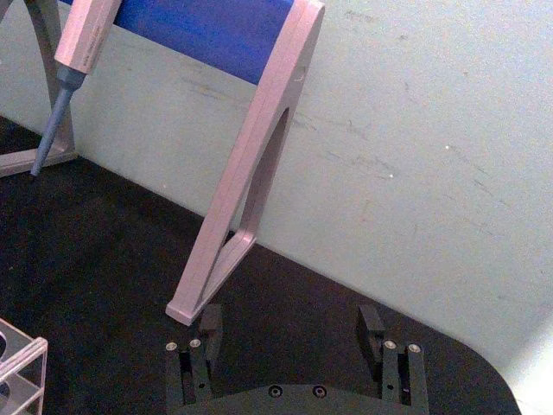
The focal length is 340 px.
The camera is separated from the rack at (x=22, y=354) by 0.157 meters.
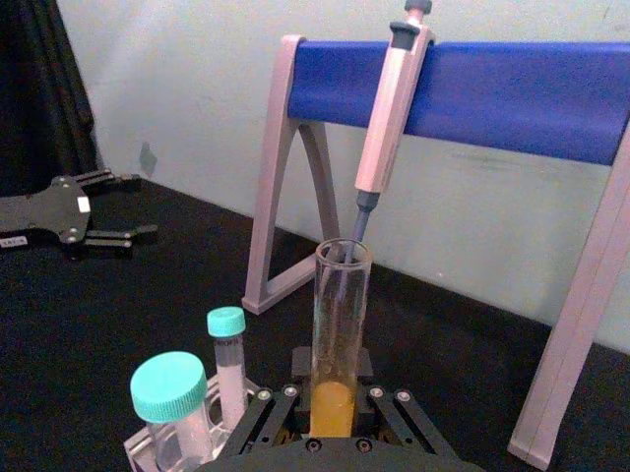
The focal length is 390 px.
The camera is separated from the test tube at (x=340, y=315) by 0.119 meters.
